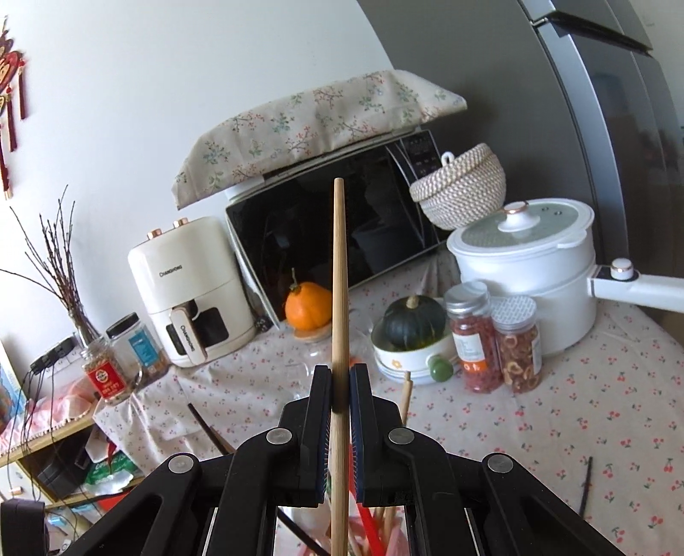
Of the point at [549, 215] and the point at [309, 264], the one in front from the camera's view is the point at [549, 215].
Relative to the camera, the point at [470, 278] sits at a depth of 41 centimeters.
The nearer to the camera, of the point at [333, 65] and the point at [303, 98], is the point at [303, 98].
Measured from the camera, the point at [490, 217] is 49 centimeters away.
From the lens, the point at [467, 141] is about 74 centimeters away.
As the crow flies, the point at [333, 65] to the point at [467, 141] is 47 centimeters.
